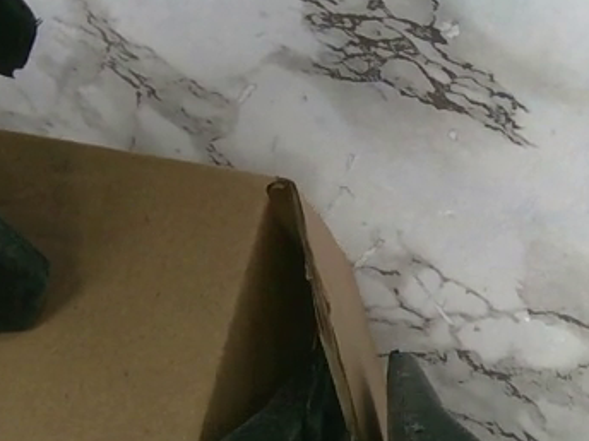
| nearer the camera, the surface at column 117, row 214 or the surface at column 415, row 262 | the surface at column 117, row 214 |
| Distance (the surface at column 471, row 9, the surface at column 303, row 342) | 4.6 inches |
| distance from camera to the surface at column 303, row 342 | 5.4 inches |
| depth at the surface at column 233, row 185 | 4.7 inches |
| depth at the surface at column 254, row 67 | 8.5 inches |
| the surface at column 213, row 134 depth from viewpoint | 8.5 inches |
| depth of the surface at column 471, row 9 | 8.1 inches |
